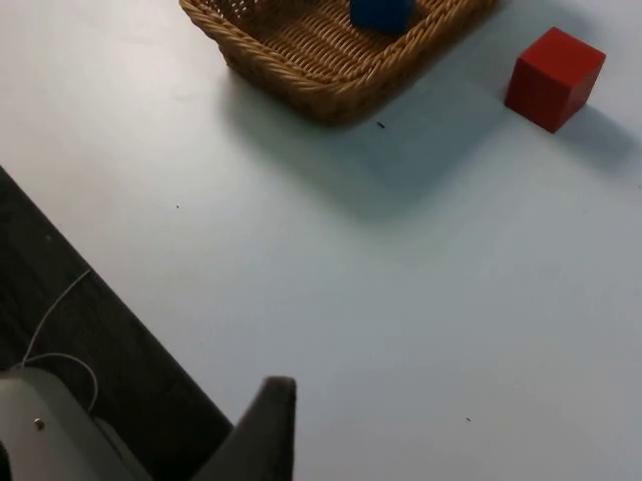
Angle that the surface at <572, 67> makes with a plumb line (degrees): 90°
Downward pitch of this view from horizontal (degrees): 56°
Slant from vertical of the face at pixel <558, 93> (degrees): 1°
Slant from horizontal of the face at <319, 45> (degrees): 1°
